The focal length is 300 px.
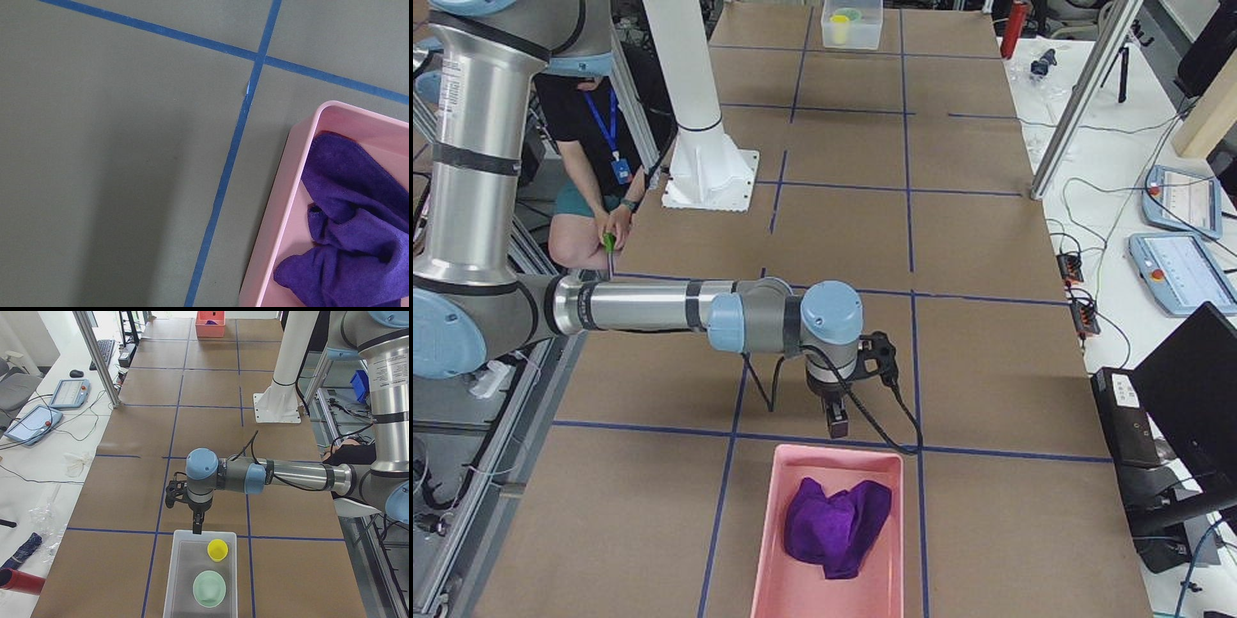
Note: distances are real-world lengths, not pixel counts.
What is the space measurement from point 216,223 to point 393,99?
0.25 metres

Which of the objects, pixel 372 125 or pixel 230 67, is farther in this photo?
pixel 230 67

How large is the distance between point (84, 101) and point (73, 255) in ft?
0.61

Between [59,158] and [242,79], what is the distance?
9.27 inches

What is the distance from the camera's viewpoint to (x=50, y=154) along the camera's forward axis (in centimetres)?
35.0

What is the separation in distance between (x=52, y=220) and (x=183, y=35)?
26.8 cm

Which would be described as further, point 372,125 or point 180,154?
point 180,154

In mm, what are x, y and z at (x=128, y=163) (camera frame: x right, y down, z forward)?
(-91, 13, 350)

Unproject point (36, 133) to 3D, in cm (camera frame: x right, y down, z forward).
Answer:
(-19.9, -2.3, 34.9)

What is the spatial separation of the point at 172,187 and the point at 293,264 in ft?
0.53

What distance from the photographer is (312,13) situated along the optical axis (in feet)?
1.12

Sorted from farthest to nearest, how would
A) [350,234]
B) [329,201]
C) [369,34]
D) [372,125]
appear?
1. [369,34]
2. [329,201]
3. [350,234]
4. [372,125]

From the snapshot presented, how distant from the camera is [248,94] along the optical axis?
0.35 metres

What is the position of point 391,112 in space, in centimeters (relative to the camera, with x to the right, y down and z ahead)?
(21.8, -4.7, 34.6)

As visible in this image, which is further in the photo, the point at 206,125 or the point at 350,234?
the point at 206,125

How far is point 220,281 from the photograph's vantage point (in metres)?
0.35

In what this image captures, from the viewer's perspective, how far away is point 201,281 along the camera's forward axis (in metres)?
0.35

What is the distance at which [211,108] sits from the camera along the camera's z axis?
347mm

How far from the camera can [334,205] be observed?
32.0 cm

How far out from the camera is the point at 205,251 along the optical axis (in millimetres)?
352

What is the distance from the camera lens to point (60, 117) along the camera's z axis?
34.8 centimetres

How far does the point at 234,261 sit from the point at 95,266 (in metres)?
0.17

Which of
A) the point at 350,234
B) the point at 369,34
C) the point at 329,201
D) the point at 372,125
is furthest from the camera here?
the point at 369,34
